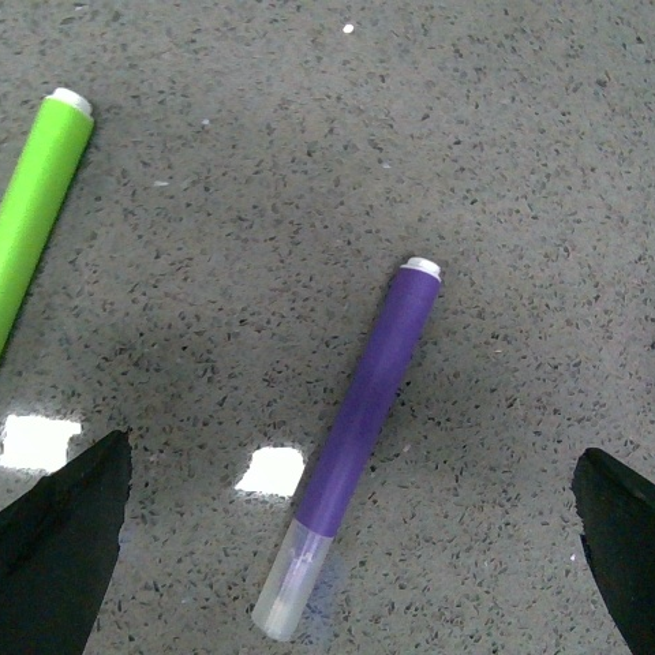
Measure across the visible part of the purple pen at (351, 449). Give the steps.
True size: about 1.5 cm
Edge pixels: (326, 439), (369, 457)
Size in the image = sqrt((369 - 326)^2 + (457 - 439)^2) = 47 px
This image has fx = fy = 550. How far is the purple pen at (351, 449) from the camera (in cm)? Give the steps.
Distance = focal length * true size / size in the image = 550 * 1.5 / 47 = 17.6 cm
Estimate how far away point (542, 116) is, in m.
0.208
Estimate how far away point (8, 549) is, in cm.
6.8
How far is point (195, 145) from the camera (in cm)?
17.8
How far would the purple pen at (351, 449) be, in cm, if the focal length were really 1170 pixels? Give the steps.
Distance = focal length * true size / size in the image = 1170 * 1.5 / 47 = 37.3 cm
